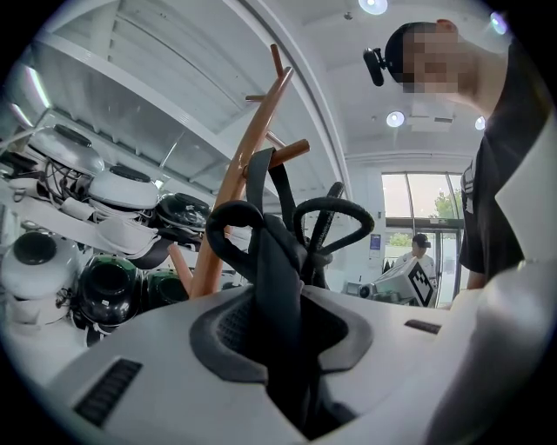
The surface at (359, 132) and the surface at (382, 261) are 4.08 m apart.
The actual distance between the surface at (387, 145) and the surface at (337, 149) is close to 3.62 m.
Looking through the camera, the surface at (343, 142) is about 3.76 m away.
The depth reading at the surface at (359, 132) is 3.40 m.
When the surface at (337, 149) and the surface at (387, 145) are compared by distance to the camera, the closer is the surface at (337, 149).
